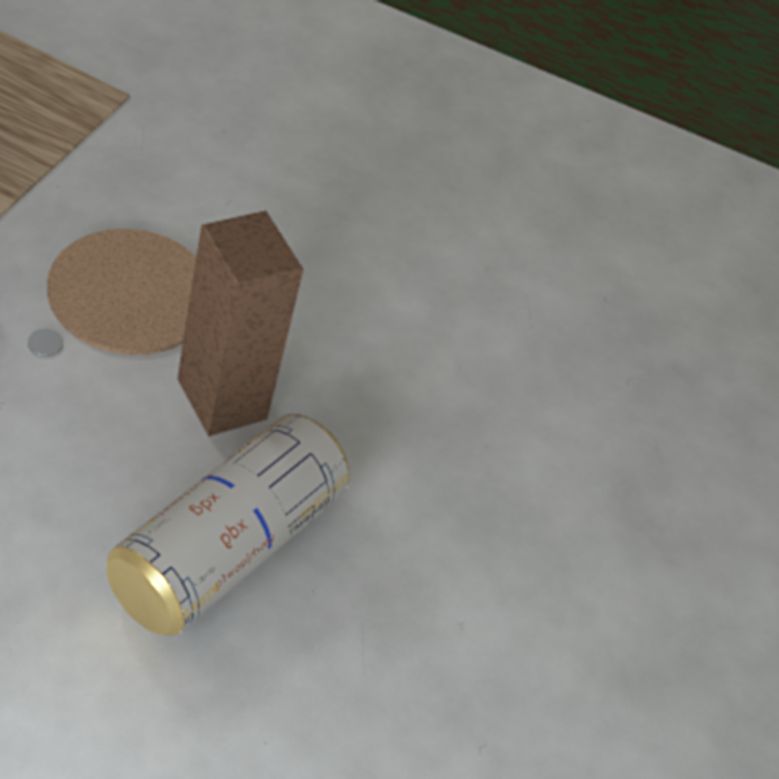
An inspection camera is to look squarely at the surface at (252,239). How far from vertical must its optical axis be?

0 degrees

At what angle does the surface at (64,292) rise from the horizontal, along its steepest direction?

0 degrees

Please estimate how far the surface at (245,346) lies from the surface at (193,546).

4.6 inches

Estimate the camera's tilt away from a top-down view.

41 degrees

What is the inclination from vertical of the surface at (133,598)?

0 degrees

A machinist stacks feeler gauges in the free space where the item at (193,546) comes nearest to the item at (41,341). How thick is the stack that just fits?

5.2 inches

